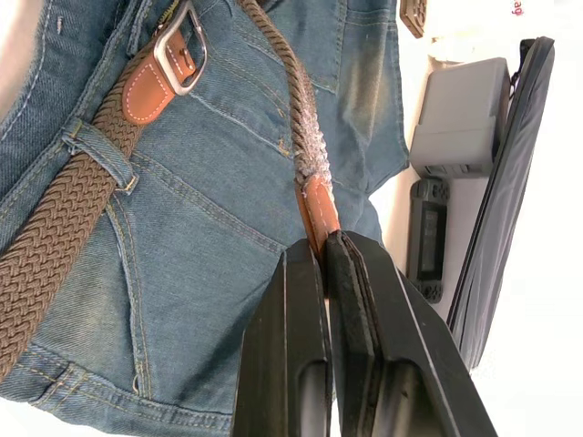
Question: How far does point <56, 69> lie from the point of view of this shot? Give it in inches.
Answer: 6.4 inches

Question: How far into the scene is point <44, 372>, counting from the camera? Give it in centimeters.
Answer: 18.5 centimeters

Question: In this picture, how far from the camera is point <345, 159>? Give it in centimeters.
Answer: 41.2 centimeters

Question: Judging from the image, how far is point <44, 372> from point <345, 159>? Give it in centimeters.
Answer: 33.1 centimeters

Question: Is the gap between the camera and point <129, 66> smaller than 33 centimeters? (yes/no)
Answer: yes

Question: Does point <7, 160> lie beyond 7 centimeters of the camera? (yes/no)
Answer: yes

